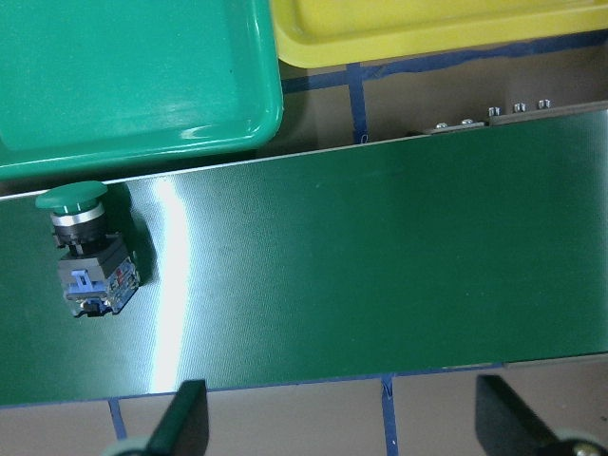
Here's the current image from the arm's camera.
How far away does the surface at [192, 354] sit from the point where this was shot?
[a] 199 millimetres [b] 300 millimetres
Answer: b
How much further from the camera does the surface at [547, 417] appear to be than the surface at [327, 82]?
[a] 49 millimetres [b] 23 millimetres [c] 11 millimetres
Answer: a
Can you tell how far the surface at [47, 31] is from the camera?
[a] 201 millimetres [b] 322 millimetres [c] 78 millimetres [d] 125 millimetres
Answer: b
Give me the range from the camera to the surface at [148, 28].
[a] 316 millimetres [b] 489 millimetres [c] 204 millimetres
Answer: a
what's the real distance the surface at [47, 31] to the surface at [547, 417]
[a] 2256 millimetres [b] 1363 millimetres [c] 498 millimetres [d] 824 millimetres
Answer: c
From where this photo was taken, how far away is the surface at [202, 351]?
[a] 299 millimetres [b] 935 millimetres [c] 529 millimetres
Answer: a
